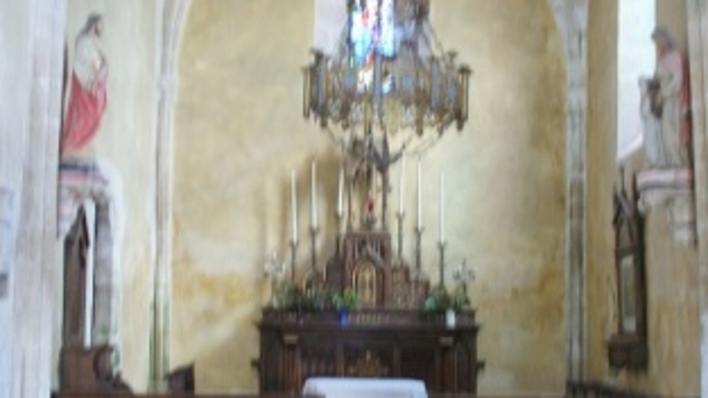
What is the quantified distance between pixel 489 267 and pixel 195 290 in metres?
4.01

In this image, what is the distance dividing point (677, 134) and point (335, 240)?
20.4 ft

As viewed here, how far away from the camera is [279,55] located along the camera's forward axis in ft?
53.8

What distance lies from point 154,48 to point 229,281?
10.6 feet

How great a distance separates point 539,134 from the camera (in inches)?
640

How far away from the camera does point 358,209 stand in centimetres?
1555

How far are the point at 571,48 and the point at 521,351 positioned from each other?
4.21m

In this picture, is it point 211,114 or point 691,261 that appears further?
point 211,114

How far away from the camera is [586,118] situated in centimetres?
1580

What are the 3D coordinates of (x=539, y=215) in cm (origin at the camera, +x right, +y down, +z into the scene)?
(256, 23, 1616)

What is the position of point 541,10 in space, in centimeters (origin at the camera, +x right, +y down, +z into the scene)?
(263, -264, 1642)

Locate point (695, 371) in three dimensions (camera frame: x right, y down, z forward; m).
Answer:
(3.01, 1.52, 10.23)

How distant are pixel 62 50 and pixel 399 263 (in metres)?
6.19

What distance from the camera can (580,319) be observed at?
15727 mm

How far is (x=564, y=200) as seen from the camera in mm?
16151

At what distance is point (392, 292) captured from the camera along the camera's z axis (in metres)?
14.9

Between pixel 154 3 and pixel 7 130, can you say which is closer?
pixel 7 130

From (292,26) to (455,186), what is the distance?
3180 mm

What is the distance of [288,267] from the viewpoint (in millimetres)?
15749

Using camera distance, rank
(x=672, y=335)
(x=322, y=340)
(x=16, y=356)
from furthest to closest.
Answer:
(x=322, y=340), (x=672, y=335), (x=16, y=356)

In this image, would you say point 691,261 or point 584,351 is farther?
point 584,351

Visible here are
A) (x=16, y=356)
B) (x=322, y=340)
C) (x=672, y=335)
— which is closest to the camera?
(x=16, y=356)

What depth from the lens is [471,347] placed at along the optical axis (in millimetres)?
14541
